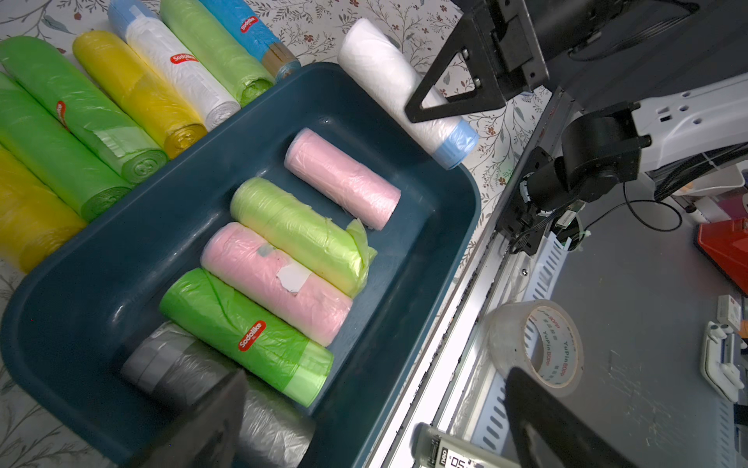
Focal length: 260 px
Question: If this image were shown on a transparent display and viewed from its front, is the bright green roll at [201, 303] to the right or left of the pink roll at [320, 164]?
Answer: left

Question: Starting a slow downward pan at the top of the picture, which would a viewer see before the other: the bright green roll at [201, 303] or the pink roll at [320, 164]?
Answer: the pink roll

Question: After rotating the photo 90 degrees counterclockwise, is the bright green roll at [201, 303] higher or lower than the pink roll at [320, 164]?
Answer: lower

